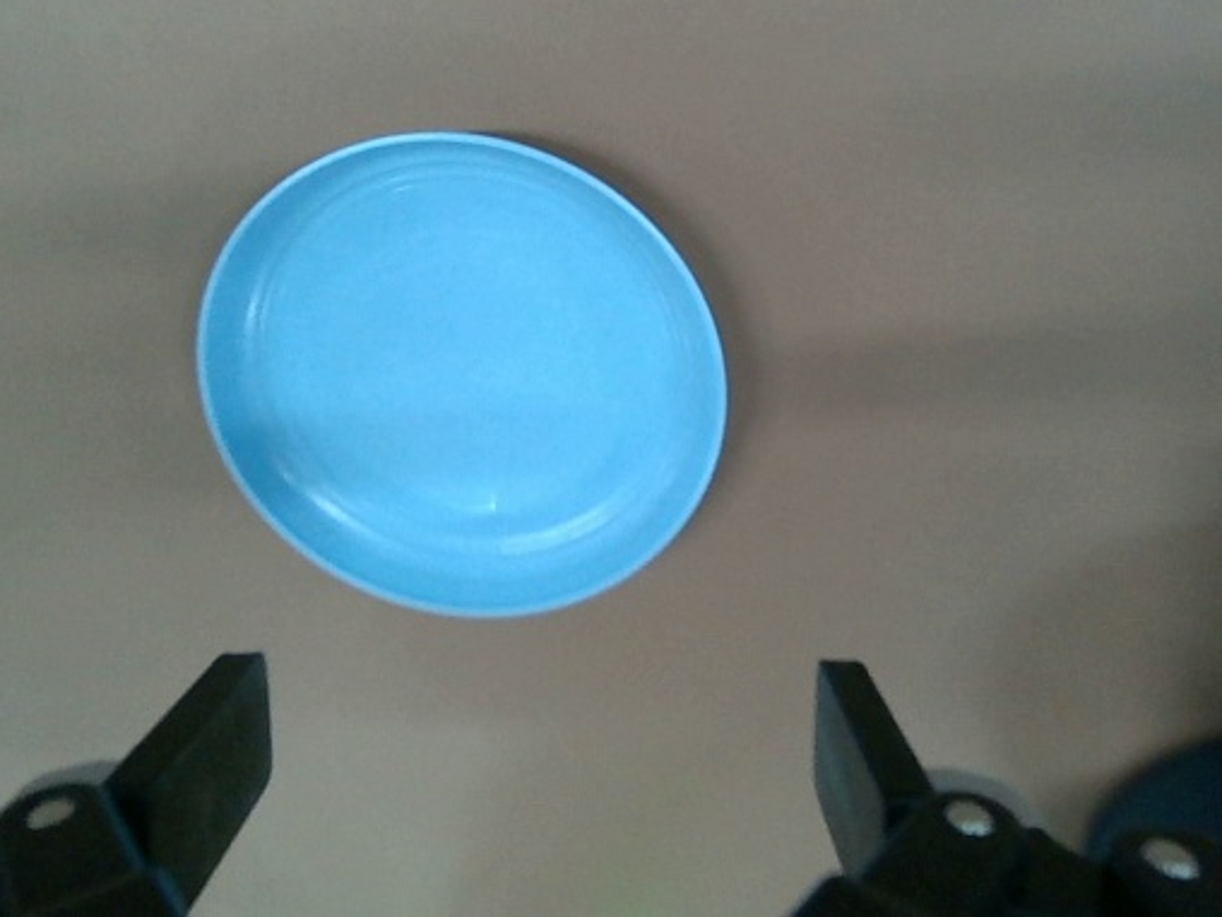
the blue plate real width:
19.8 cm
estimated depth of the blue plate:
36.3 cm
